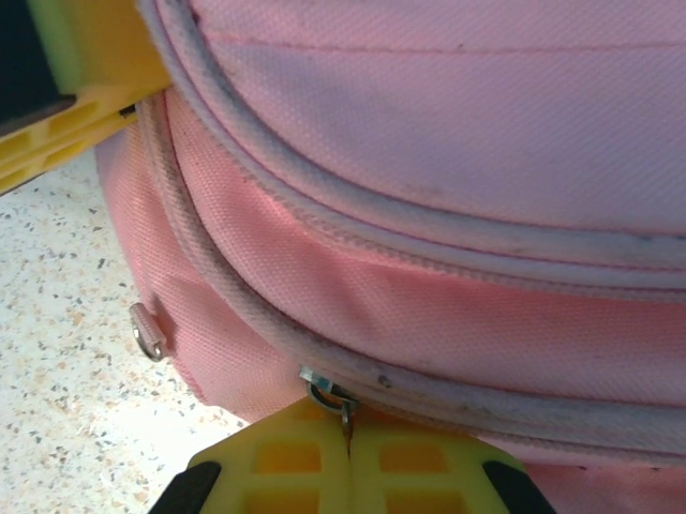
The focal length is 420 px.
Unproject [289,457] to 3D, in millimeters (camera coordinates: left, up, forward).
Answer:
(9, -33, 70)

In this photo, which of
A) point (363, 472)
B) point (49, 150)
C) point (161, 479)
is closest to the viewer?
point (363, 472)

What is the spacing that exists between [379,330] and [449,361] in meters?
0.012

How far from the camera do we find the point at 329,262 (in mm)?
71

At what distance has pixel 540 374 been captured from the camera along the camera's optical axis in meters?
0.066

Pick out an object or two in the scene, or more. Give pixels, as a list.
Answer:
- metal ring (149, 333)

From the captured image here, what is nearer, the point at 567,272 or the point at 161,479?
the point at 567,272

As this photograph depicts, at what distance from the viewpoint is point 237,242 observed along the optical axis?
0.245ft

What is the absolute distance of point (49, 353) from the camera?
16.9 centimetres

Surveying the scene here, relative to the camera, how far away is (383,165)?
2.44 inches

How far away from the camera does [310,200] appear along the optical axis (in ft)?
0.214

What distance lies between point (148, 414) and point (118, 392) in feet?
0.050

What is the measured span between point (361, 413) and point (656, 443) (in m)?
0.046

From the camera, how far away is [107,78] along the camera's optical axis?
0.067 metres

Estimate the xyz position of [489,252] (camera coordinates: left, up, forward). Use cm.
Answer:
(-2.1, 0.1, 6.2)

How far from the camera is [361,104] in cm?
6.1

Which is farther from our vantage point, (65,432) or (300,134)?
(65,432)
